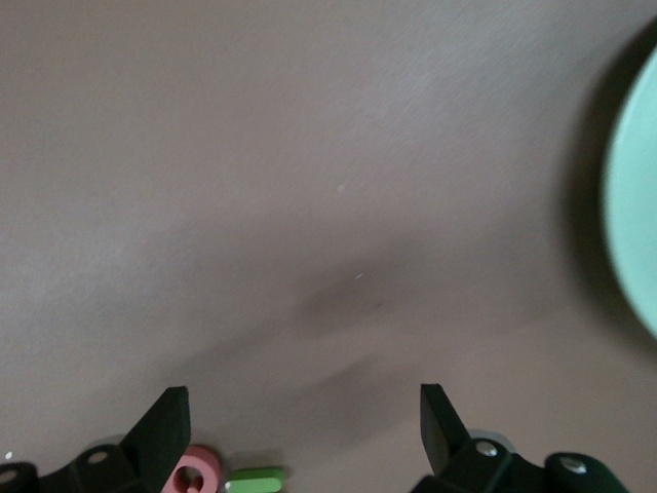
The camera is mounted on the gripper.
In the pointing direction, the distance still to close between the jaws and the green plate at (630,166) is 29 millimetres.
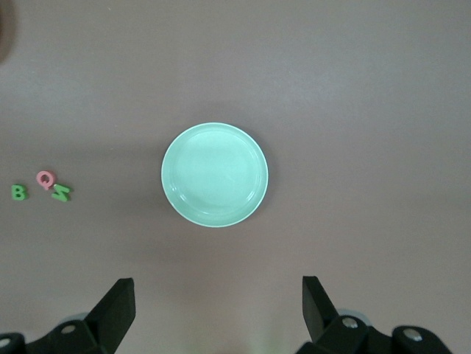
In the pointing direction, the distance still to close between the jaws and the green plate at (215,169) is 387 millimetres.
